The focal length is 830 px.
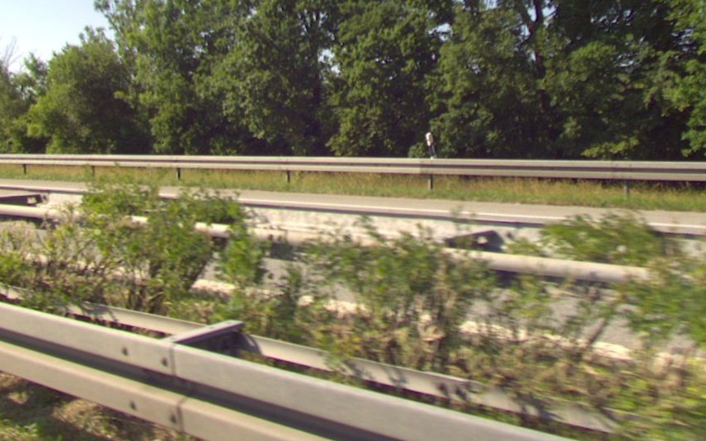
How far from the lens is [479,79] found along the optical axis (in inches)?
1477

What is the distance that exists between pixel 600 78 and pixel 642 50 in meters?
2.21

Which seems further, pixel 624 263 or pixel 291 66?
pixel 291 66

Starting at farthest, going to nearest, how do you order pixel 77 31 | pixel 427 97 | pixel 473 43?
pixel 77 31 → pixel 427 97 → pixel 473 43

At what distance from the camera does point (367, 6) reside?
43.8 meters

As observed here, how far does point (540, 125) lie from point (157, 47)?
83.7 feet

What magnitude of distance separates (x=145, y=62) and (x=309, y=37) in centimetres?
2204

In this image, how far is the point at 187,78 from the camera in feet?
177

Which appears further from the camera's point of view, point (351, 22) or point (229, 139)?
point (229, 139)

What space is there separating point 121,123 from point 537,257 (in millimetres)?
57628

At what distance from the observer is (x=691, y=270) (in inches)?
113

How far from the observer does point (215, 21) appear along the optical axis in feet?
170

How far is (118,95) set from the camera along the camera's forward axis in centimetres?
5941

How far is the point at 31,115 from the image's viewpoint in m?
58.8

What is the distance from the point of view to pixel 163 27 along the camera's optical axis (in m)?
54.0

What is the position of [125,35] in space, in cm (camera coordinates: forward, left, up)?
(5441, 1554, 1220)

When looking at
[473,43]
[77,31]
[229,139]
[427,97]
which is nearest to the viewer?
[473,43]

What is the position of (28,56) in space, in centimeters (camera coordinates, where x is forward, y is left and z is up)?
(6595, 2698, 1314)

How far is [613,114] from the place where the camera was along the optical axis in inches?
1455

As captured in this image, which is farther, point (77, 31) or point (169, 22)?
point (77, 31)

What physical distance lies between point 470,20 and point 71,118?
3257cm

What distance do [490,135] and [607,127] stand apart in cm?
496

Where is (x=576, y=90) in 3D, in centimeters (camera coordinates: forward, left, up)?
(3578, -942, 544)
